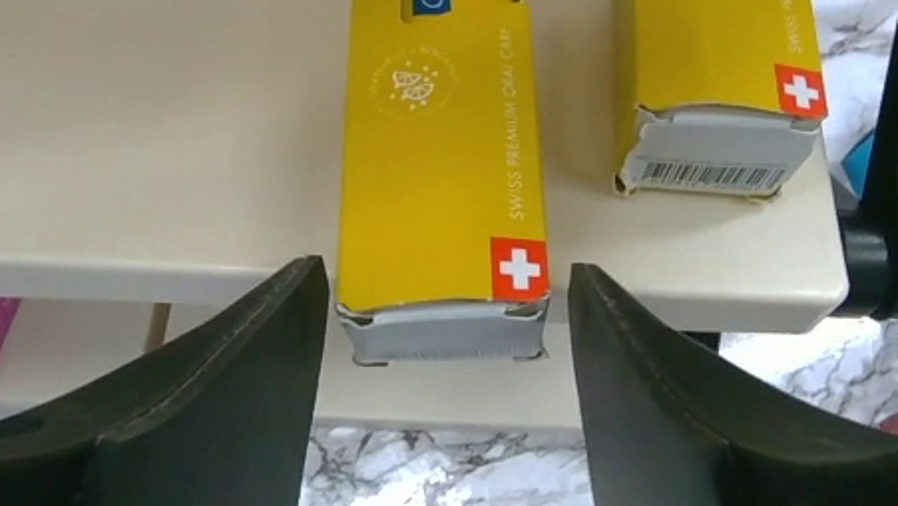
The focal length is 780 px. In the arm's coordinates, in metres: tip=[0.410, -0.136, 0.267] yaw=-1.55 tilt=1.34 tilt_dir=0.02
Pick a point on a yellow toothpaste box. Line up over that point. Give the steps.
Yellow toothpaste box: at (443, 236)
Spot straight below the gripper: (439, 283)
Error right in the image ≈ 0.001 m
Error up in the image ≈ 0.001 m
Image right, in the arm's axes = (cos(yaw), sin(yaw)) = (cos(-1.55), sin(-1.55)) = (0.021, -1.000)
Image up, in the arm's axes = (-sin(yaw), cos(yaw)) = (1.000, 0.021)
Move = error right × image right + error up × image up = 0.001 × (0.021, -1.000) + 0.001 × (1.000, 0.021) = (0.001, -0.001) m
Target = tip + move = (0.410, -0.136) + (0.001, -0.001) = (0.411, -0.137) m
Length of the move = √(0.001² + (-0.001)²) = 0.001 m
Lined up already (within 0.02 m)? 0.001 < 0.02, so yes
